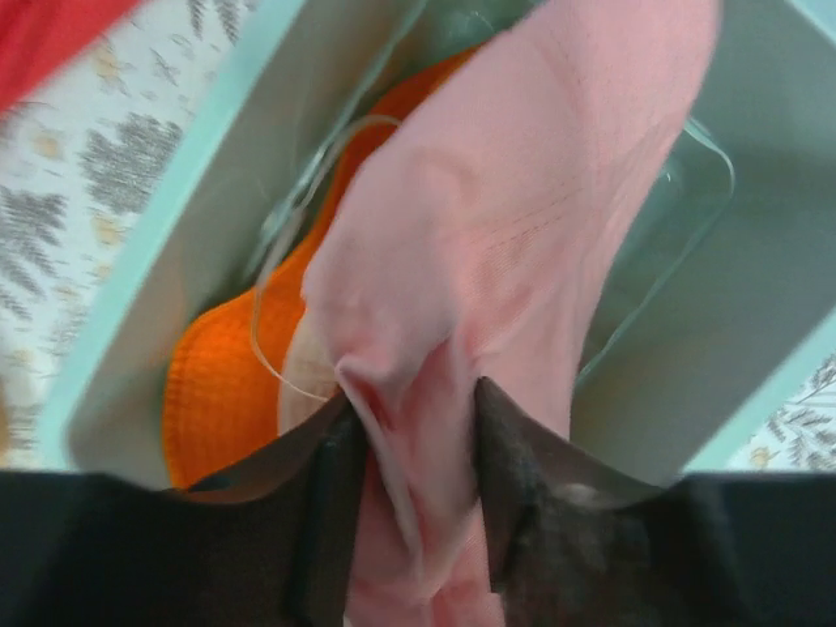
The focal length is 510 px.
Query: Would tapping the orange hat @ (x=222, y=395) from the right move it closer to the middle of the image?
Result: no
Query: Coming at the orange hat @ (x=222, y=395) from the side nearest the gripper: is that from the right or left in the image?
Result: right
